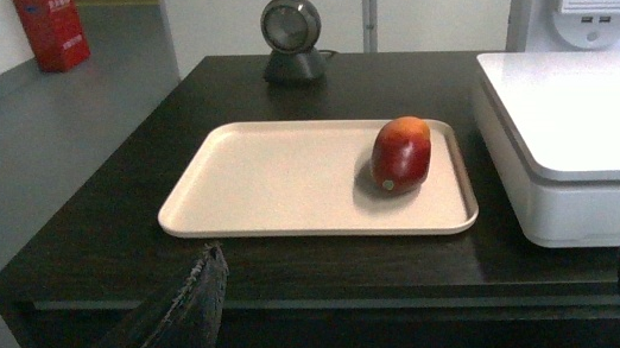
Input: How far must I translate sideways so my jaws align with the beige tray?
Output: Left 0.103 m.
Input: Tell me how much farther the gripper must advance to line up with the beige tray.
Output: Roughly 0.361 m.
